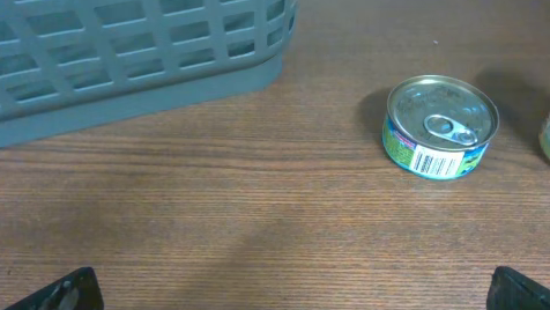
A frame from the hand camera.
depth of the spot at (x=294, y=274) It's 22.2 cm away.
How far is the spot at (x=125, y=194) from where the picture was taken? 26.6 cm, roughly.
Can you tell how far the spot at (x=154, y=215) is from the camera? The spot at (x=154, y=215) sits about 25.4 cm away.
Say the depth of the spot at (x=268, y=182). 26.6 cm or so.
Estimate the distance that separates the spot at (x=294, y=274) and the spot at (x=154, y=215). ~10.1 cm
